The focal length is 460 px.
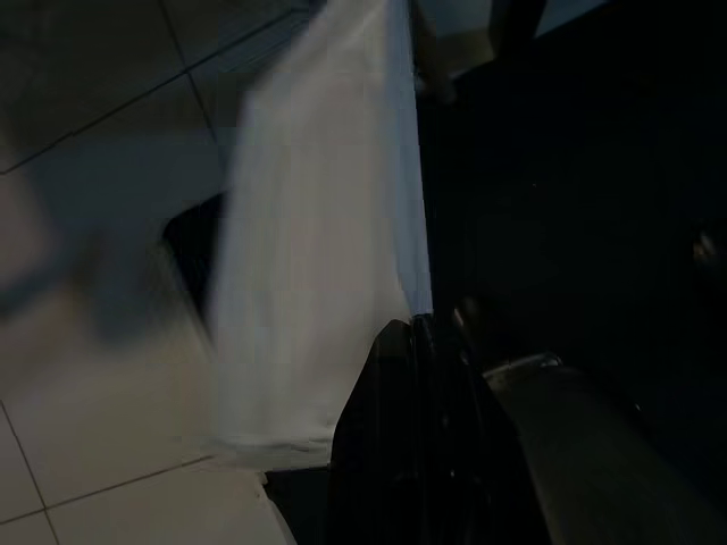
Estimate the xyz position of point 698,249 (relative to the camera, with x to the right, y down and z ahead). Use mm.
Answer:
(413, -25, 576)

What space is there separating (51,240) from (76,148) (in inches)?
7.06

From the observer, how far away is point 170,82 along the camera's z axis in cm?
76.0

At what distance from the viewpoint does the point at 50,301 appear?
2.843ft

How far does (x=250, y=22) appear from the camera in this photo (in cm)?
68.7

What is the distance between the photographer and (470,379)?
0.262 feet

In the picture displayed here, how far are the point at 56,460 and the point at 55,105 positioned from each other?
66.9 cm

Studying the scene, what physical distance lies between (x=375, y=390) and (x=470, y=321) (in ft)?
1.873

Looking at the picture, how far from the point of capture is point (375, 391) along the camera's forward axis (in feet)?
0.260

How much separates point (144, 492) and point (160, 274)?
1.328 feet

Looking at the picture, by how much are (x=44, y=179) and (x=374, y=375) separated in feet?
3.298

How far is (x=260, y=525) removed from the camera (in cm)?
77.4

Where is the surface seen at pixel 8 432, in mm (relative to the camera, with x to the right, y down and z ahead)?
(-699, 316, 888)

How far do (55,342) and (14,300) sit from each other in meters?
0.118

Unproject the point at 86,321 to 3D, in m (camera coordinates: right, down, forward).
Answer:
(-0.526, 0.098, 0.854)

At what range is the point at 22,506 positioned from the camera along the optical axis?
2.918ft

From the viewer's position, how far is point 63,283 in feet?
2.822

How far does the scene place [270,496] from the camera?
2.501ft
